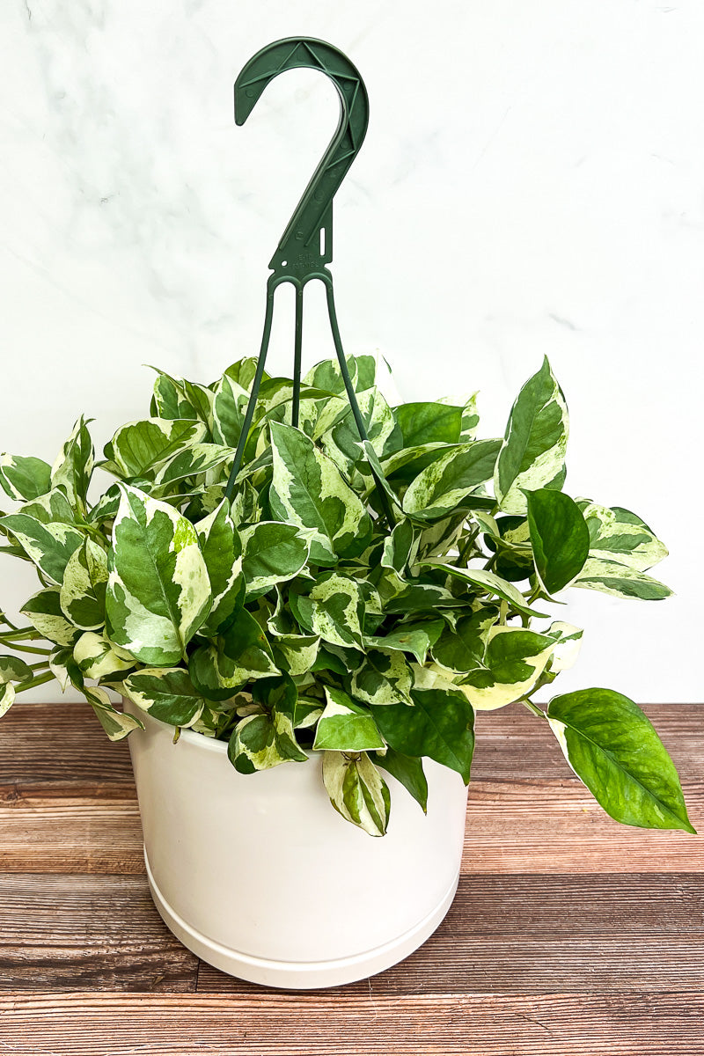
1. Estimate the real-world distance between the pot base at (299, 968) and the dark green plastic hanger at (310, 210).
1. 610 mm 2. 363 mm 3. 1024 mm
2
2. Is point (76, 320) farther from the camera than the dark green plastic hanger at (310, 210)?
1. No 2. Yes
2
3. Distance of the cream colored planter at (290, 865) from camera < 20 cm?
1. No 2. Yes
1
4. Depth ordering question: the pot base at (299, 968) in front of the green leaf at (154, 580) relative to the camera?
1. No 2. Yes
1
